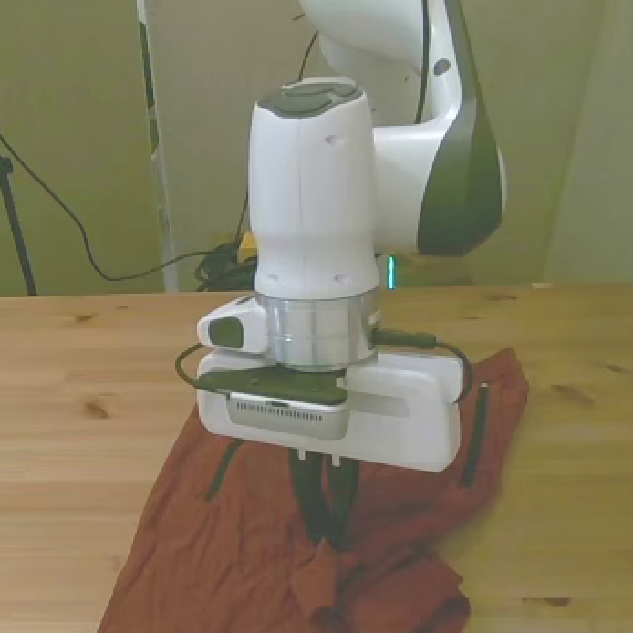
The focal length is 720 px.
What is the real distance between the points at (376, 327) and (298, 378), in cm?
6.5
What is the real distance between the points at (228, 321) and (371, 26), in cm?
29.9
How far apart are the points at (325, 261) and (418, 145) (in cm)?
12.6
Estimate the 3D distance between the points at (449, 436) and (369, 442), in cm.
5.6
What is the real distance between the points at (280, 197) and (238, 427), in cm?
19.3
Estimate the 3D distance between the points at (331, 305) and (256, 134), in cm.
12.0
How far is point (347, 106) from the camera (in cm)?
44.6
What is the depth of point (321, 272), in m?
0.47
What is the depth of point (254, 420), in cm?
55.0
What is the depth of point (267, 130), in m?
0.45
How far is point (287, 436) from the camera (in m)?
0.54
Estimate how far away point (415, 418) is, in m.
0.48
